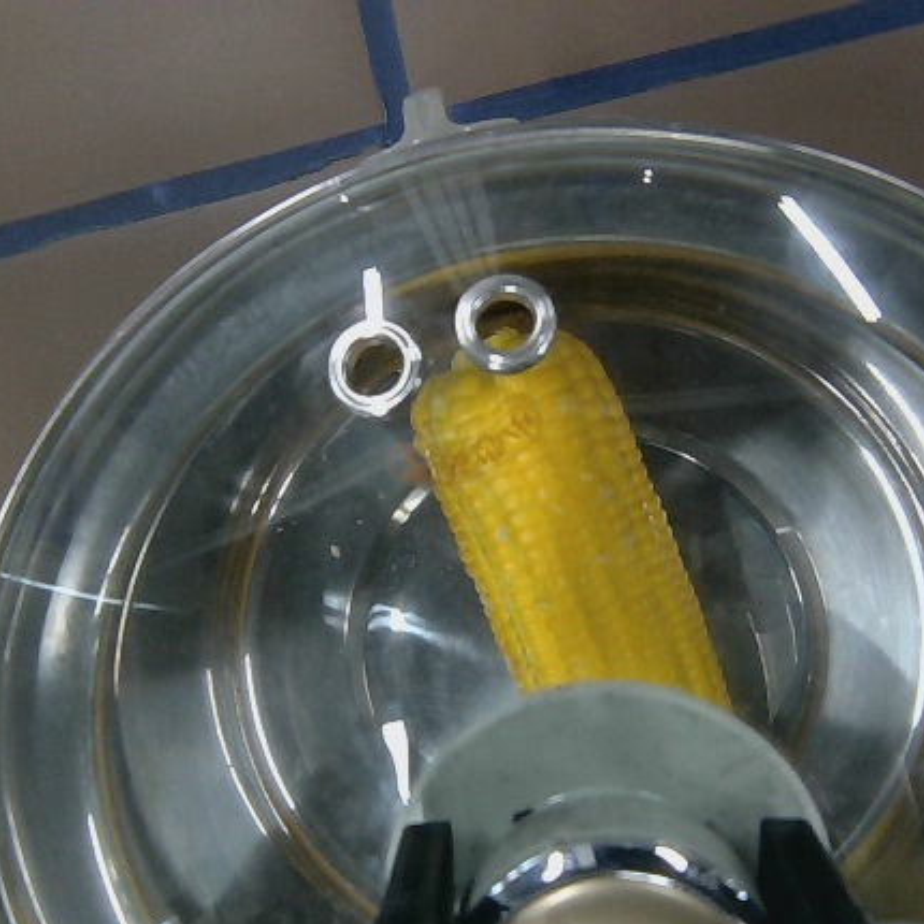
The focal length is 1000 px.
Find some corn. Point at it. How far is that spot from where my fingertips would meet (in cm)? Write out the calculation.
Where the fingertips would meet: at (604, 875), depth ~ 16.0 cm
Corn: at (538, 473), depth ~ 22.2 cm
Ahead = object depth - fingertip depth = 22.2 - 16.0 = 6.2 cm
Right of the fingertips ~ -1.0 cm
Down from the fingertips ~ -6.7 cm
Total distance = sqrt(ahead**2 + right**2 + down**2) = sqrt(6.2**2 + (-1.0)**2 + (-6.7)**2) = 9.2 cm
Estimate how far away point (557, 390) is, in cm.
22.0
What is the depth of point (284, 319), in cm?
19.2
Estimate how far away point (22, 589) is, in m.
0.193
